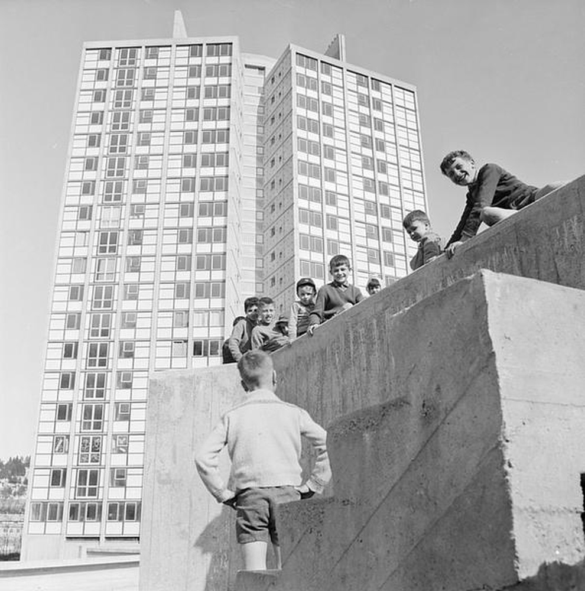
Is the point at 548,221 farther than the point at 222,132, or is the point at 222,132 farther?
the point at 222,132

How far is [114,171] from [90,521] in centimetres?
3203

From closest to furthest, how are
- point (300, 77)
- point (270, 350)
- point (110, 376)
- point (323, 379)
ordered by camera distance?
point (323, 379)
point (270, 350)
point (110, 376)
point (300, 77)

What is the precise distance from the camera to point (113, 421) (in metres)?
58.1

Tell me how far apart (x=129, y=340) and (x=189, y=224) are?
12.2m

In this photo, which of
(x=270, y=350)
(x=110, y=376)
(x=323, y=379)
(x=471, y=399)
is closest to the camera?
(x=471, y=399)

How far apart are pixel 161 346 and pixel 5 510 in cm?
3265

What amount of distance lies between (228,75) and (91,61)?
1424 centimetres

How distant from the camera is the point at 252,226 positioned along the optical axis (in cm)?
6988

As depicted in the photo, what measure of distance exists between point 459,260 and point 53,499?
58391mm

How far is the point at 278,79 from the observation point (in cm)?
7262

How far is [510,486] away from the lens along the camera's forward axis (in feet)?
6.98

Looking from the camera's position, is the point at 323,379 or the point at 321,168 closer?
the point at 323,379

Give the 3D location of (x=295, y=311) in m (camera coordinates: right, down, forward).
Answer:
(0.04, 0.17, 7.62)

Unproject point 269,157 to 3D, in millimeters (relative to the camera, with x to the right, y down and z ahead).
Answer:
(-2453, -14499, 71625)

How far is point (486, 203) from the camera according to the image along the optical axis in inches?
187

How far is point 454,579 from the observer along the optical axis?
7.43ft

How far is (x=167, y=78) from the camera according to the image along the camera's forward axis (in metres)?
69.9

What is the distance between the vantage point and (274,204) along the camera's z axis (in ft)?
224

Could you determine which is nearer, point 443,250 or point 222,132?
point 443,250

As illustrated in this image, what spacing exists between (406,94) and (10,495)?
209 feet

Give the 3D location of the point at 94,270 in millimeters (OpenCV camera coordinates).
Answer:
(-18224, -2309, 62656)

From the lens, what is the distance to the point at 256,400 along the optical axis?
12.7ft
